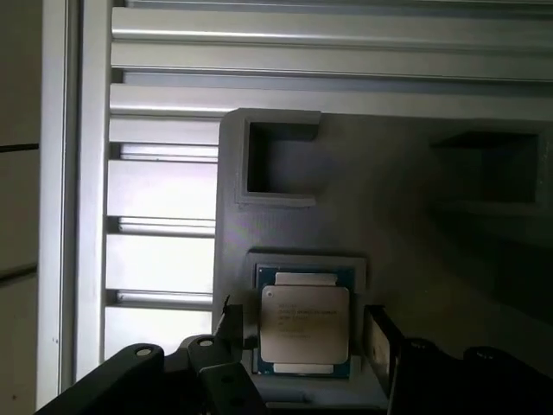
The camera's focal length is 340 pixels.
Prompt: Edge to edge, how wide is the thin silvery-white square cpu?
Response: 4cm

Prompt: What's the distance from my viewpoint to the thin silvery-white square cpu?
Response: 16cm

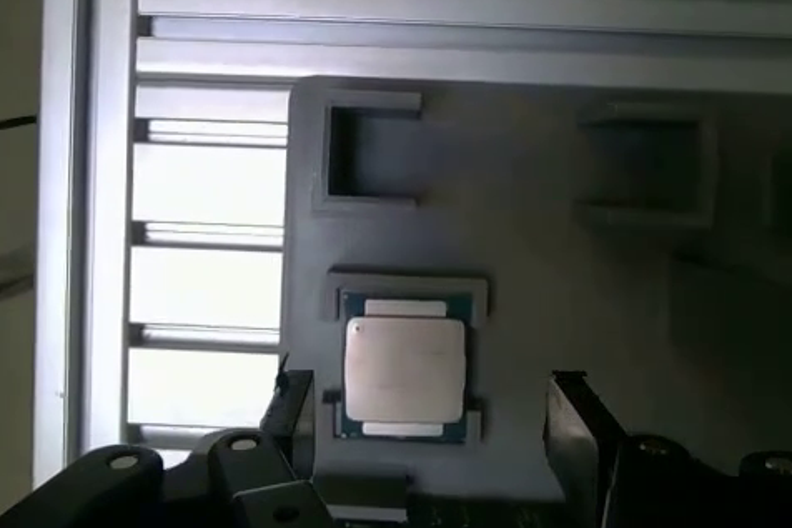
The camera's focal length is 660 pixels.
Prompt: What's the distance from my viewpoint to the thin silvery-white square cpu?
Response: 23cm

